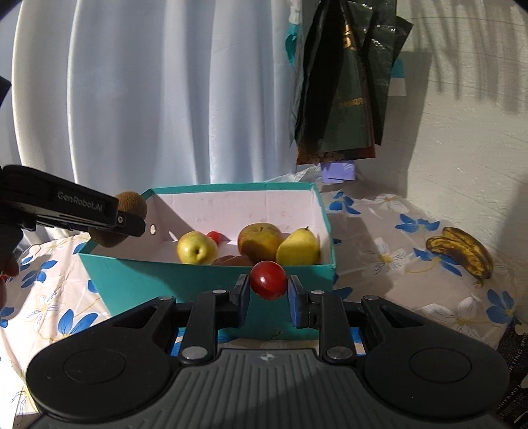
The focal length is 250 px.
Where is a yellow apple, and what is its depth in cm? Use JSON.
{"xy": [195, 247], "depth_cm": 34.2}
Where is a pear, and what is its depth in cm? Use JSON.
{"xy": [299, 249], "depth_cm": 30.9}
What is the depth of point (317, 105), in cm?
41.0
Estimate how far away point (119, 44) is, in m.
0.356
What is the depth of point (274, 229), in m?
0.361
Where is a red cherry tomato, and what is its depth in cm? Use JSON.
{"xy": [268, 279], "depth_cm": 13.4}
